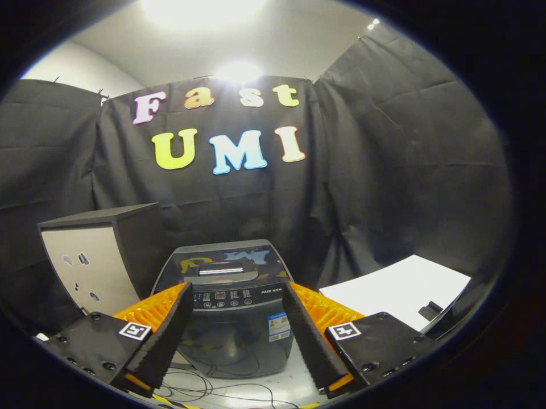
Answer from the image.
range to pixel x=259, y=232: 46.4 inches
grey box in view: true
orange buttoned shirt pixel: not in frame
